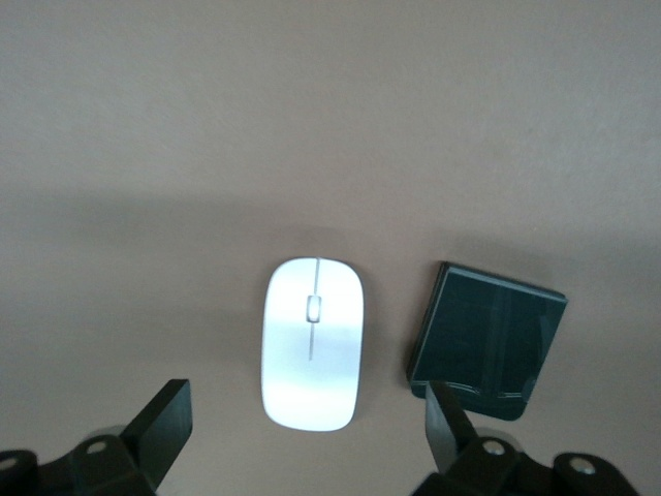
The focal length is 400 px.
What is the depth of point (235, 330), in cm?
25.5
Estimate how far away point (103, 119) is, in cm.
23.6
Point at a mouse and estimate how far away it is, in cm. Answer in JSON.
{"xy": [313, 307], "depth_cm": 22.4}
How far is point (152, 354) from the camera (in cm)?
26.1
